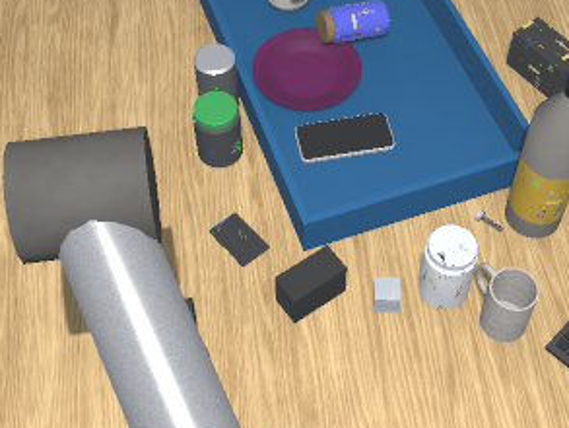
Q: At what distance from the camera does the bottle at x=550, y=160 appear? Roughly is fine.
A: 1.3m
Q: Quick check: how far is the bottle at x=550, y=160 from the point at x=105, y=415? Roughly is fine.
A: 0.7m
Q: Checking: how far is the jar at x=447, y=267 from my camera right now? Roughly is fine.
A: 1.3m
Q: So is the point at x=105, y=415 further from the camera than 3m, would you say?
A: nope
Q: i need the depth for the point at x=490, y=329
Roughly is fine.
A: 1.4m
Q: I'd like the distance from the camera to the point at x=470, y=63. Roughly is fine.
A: 1.6m
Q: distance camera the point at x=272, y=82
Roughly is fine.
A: 1.6m
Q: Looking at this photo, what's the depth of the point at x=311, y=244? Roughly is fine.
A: 1.5m
